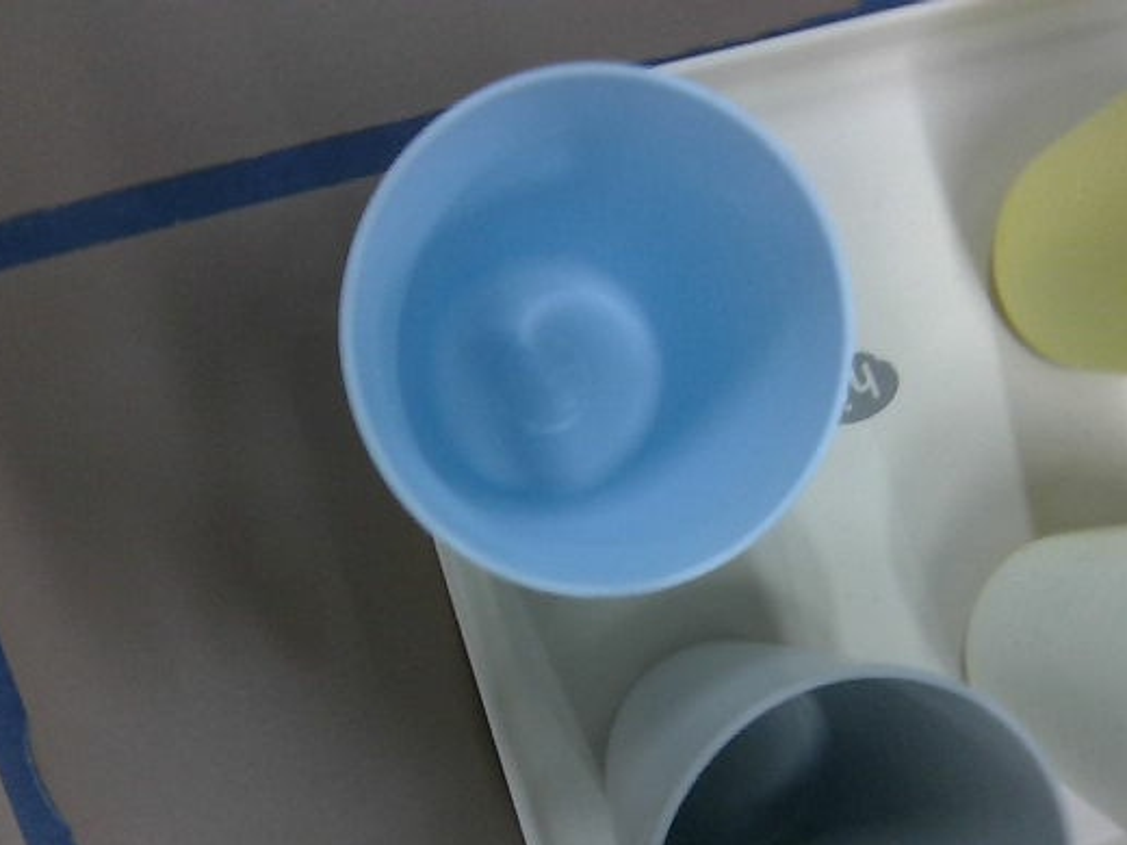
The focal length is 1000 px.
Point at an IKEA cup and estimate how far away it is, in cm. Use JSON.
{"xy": [597, 330], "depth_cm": 22.7}
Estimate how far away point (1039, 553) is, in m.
0.23
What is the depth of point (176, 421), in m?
0.22
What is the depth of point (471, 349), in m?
0.22
